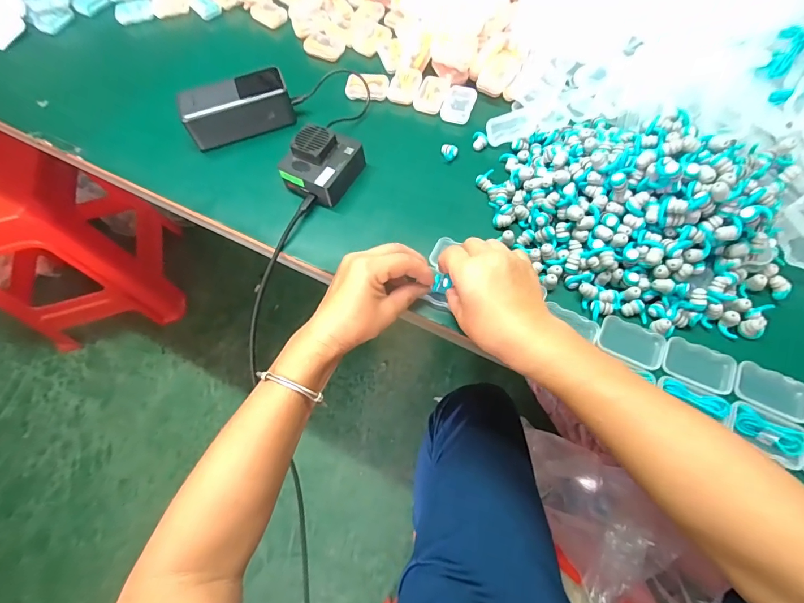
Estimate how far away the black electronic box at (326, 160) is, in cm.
45.5
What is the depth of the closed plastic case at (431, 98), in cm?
52.3
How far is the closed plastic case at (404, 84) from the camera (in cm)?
52.8
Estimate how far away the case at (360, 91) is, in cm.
52.5
